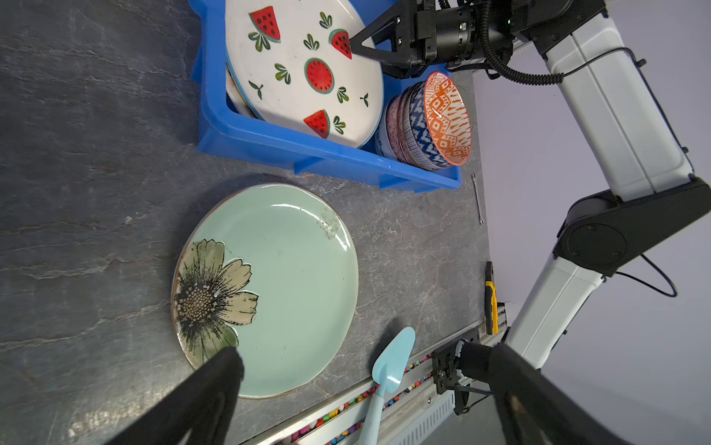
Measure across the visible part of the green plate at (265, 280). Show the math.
True size: about 19.5 cm
Edges: (188, 240), (345, 336)
Apparent size = sqrt((345 - 188)^2 + (336 - 240)^2) = 184 px
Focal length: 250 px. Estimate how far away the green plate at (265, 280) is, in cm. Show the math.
Depth = focal length * true size / apparent size = 250 * 19.5 / 184 = 26.5 cm
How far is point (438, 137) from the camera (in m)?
0.389
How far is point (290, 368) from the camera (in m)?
0.262
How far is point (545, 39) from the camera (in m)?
0.281
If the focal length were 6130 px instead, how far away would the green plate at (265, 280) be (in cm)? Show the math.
Depth = focal length * true size / apparent size = 6130 * 19.5 / 184 = 649.6 cm
